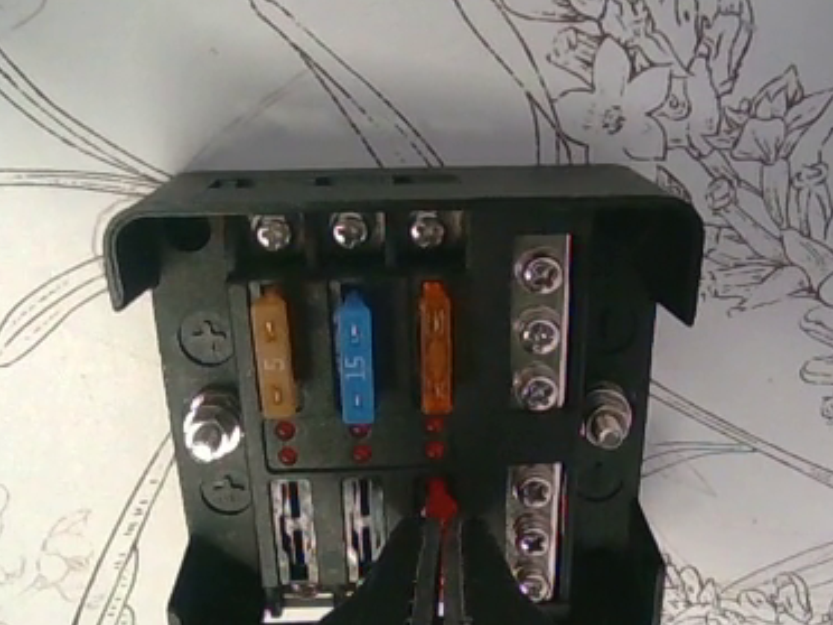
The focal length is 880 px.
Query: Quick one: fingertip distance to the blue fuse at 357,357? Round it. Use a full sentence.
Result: Measured from the fingertips, the blue fuse at 357,357 is 0.03 m away.
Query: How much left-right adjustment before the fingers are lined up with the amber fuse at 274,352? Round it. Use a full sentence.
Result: The arm's lateral step to align the jaws with the amber fuse at 274,352 is 0.02 m left.
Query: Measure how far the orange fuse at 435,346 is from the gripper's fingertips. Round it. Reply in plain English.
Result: Distance from the fingertips to the orange fuse at 435,346: 0.03 m.
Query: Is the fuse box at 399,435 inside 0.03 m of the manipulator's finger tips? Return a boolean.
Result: True
